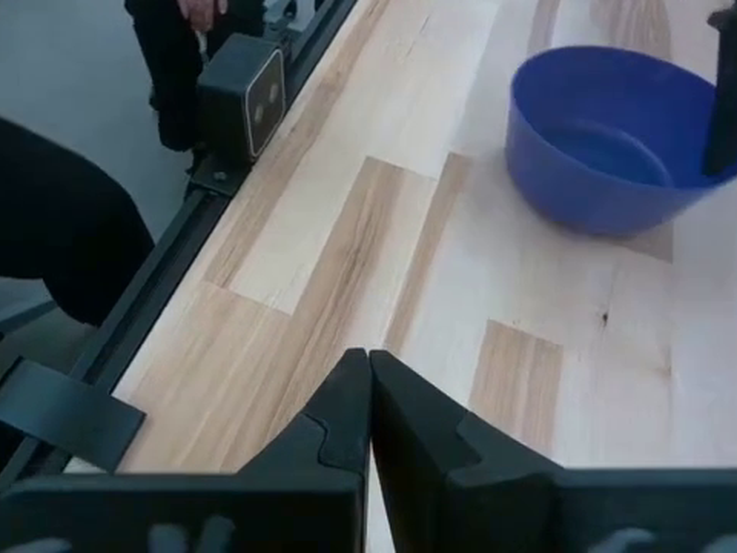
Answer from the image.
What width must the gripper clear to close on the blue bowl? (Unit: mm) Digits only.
115
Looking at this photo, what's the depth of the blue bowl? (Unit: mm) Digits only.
298
